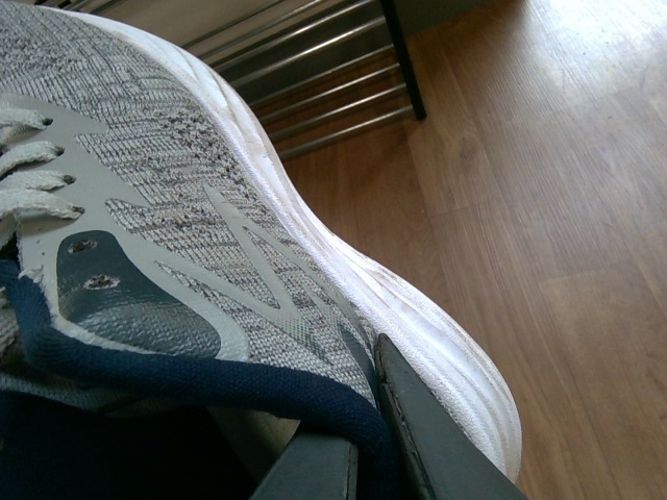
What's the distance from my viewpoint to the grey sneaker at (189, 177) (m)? 0.109 m
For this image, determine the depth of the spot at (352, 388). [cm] 7.4 cm
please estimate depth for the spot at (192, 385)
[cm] 6.0 cm
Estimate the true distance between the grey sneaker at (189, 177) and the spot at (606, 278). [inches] 20.1 in
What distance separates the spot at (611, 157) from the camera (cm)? 52.8 cm
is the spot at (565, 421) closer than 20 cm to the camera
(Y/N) N
